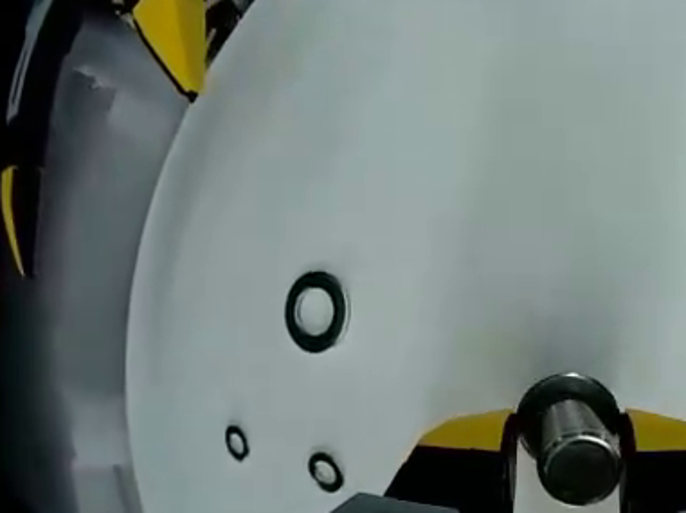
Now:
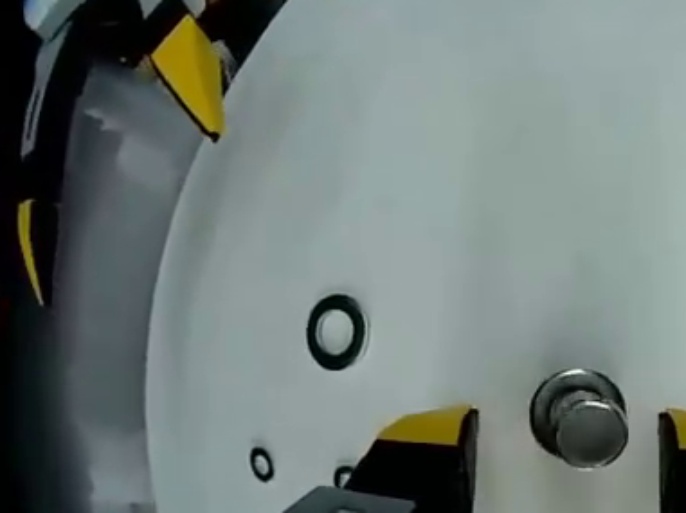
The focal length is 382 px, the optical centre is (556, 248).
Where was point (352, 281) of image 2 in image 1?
[334, 257]
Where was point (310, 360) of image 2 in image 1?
[288, 340]
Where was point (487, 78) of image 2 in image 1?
[495, 46]
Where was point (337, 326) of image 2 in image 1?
[317, 305]
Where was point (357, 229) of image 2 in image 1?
[344, 202]
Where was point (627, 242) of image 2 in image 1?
[632, 239]
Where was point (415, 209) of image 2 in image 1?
[406, 185]
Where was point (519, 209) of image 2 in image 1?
[519, 193]
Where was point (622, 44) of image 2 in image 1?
[643, 23]
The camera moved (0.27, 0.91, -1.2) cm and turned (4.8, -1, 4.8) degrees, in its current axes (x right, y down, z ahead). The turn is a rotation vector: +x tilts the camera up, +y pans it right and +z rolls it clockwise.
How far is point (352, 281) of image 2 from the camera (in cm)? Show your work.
In image 1: (334, 257)
Lens distortion: too large to triangulate
Depth ≈ 16.0 cm
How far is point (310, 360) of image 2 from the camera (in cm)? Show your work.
In image 1: (288, 340)
Lens distortion: too large to triangulate
Depth ≈ 14.7 cm
